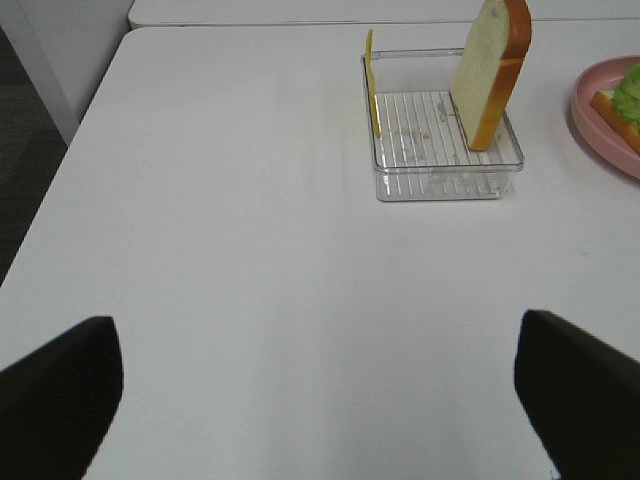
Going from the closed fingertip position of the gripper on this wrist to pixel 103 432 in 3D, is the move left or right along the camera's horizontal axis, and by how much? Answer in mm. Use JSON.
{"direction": "left", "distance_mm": 48}

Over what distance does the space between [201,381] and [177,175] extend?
0.22 metres

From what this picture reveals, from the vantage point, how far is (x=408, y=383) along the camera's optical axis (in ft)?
1.18

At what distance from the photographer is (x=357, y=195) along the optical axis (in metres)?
0.48

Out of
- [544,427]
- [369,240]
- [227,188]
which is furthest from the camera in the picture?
[227,188]

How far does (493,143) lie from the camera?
0.52m

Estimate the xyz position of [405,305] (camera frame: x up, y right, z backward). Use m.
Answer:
(-0.071, 0.071, -0.402)

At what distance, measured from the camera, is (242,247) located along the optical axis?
0.44 metres

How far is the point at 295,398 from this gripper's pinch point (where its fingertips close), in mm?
254

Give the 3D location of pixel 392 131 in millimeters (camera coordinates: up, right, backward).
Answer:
(96, 82, -545)

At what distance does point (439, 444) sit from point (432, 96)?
38.9 cm

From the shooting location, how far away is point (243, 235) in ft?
1.48

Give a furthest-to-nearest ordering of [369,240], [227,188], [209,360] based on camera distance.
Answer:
[227,188] → [369,240] → [209,360]

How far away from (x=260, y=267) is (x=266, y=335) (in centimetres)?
6.5

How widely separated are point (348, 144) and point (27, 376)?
0.46 metres

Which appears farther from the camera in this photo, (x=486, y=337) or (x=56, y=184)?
(x=56, y=184)

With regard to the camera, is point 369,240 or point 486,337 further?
point 369,240

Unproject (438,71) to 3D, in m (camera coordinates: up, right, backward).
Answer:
(0.169, 0.139, -0.573)

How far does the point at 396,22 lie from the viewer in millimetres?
692

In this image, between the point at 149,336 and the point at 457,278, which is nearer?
the point at 149,336

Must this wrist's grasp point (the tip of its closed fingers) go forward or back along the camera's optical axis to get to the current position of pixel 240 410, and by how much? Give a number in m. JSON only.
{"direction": "forward", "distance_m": 0.229}

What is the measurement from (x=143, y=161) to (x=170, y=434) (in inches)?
11.18

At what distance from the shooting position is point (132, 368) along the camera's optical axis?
0.37m

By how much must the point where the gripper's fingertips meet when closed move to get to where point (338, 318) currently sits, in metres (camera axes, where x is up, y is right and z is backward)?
(-0.049, 0.016, -0.274)

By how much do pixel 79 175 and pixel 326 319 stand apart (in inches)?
11.81

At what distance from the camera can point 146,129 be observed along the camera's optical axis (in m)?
0.55

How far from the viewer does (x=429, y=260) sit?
43.1 centimetres
